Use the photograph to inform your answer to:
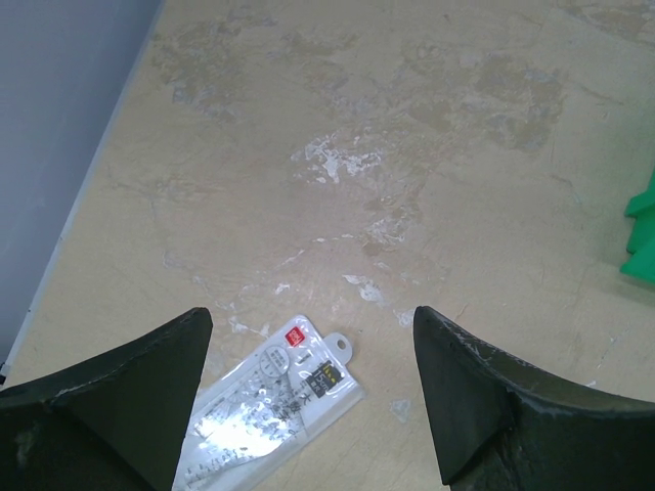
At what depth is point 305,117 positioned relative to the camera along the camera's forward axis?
35.7cm

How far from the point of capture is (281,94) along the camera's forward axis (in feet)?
1.198

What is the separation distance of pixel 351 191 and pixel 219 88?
0.166 metres

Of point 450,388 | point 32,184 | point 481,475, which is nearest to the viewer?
point 481,475

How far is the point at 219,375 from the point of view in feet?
1.062

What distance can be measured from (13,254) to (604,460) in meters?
0.456

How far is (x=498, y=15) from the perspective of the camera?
34.8cm

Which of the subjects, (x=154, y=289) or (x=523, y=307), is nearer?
(x=523, y=307)

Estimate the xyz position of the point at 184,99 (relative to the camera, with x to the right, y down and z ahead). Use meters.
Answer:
(-0.142, -0.143, 0.380)

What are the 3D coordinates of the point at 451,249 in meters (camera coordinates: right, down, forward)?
(0.095, 0.000, 0.317)

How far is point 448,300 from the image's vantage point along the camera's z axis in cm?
31.1

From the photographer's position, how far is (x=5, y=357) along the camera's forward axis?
37.2cm

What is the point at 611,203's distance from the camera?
1.004 feet

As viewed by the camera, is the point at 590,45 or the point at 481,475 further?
the point at 590,45

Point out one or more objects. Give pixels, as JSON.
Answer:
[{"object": "clear packet", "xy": [271, 404]}]

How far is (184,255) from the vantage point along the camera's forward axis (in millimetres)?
350

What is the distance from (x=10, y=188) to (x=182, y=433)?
1.135 feet

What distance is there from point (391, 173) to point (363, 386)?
174mm
